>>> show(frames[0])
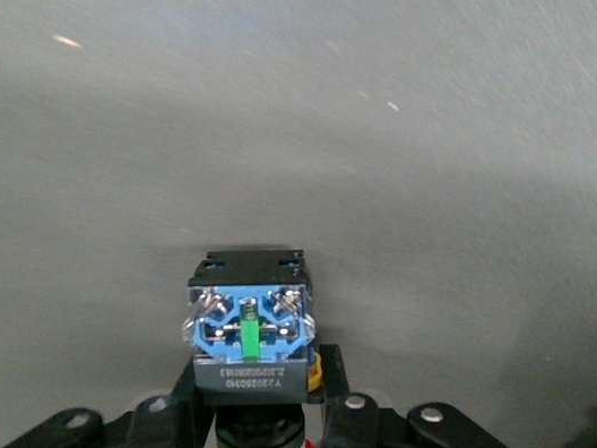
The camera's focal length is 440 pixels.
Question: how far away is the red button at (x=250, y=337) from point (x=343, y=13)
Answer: ~10.1 cm

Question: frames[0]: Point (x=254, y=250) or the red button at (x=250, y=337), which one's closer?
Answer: The red button at (x=250, y=337)

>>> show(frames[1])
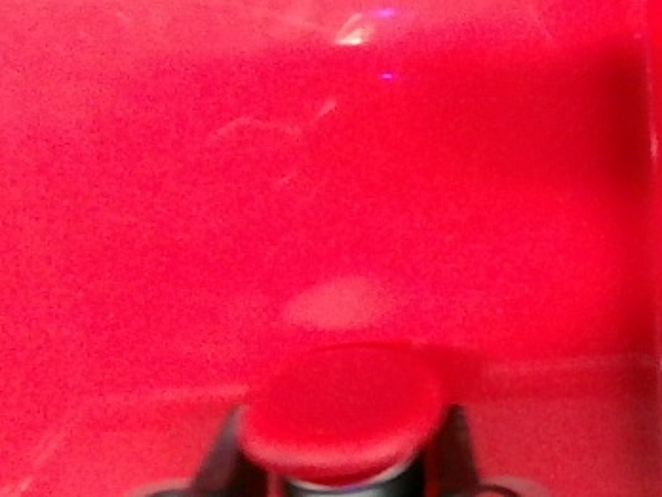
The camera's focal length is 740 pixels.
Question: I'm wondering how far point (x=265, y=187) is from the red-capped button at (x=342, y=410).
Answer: ~5.0 cm

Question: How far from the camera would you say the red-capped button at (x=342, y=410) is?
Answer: ~13.2 cm

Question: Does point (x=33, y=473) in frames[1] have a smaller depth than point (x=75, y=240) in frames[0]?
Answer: No

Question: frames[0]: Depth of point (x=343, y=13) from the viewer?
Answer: ~13.3 cm

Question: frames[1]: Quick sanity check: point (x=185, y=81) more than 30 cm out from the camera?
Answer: No

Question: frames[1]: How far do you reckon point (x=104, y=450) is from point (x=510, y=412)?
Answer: ~9.6 cm

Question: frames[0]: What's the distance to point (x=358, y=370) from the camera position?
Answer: ~16.8 cm

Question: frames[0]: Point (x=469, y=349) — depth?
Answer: ~16.6 cm

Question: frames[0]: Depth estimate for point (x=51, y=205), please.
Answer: ~15.1 cm

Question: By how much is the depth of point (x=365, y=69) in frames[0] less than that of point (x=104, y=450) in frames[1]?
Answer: 4.4 cm

